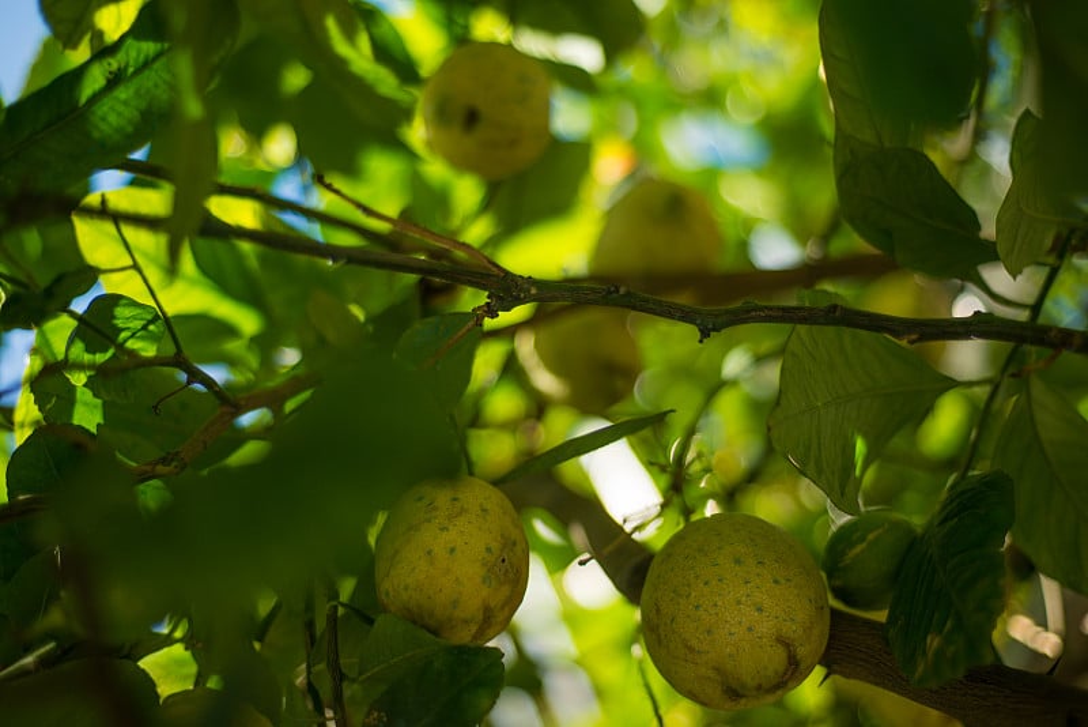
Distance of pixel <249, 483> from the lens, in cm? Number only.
37.1
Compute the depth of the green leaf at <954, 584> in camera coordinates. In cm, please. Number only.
54.9
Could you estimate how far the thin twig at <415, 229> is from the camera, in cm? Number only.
59.1
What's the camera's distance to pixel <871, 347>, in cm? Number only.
64.6
